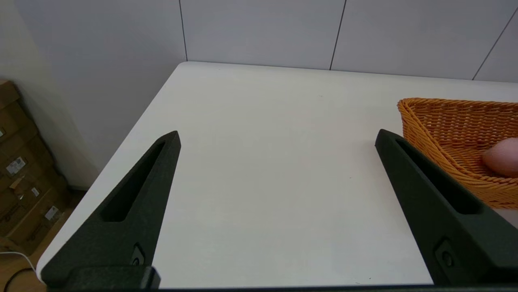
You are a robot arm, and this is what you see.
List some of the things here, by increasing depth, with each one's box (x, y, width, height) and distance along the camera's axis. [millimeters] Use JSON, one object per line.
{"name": "brown wicker basket", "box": [398, 98, 120, 111], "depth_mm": 463}
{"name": "brown cardboard box", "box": [0, 80, 29, 62], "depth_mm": 814}
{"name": "brown cardboard box", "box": [0, 121, 38, 40], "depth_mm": 820}
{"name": "brown cardboard box", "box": [0, 189, 17, 28], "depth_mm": 848}
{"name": "brown cardboard box", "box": [0, 136, 48, 42], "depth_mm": 909}
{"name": "brown cardboard box", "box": [0, 151, 53, 40], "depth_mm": 911}
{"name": "brown cardboard box", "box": [9, 166, 50, 44], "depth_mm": 915}
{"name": "brown cardboard box", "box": [0, 177, 67, 78], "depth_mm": 930}

